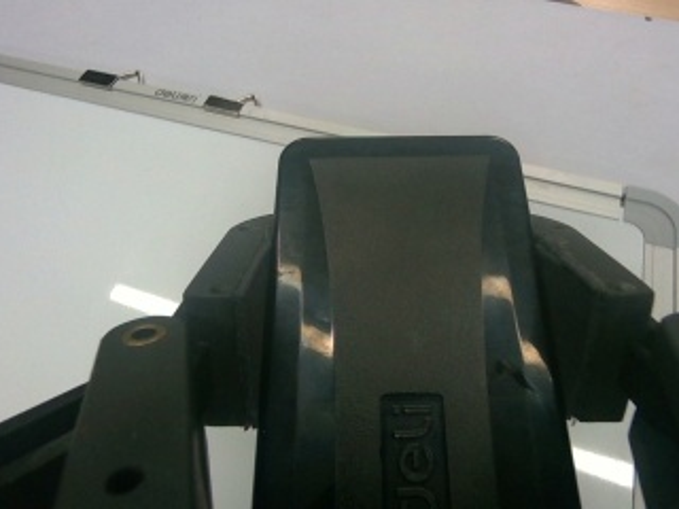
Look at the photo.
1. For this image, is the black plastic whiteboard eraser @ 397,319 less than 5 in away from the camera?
yes
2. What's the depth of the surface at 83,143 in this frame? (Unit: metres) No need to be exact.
0.22 m or so.
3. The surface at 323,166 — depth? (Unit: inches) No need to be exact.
4 in, roughly.
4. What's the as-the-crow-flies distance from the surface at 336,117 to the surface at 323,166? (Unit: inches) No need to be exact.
About 6 in.
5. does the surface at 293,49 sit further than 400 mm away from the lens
no
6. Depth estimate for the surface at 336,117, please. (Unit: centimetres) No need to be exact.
It's 23 cm away.
